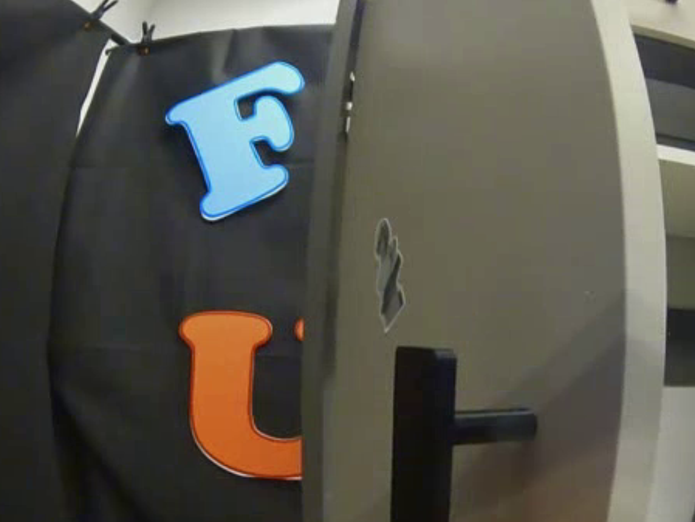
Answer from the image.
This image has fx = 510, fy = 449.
depth of the point at <513, 147> (mm): 152
the point at <138, 380> distance from lens (mm): 726
nearer item, the point at <115, 195> vs the point at <621, 254>: point at <621, 254>
farther-by the point at <267, 169> vs the point at <205, 496> (mm): 135
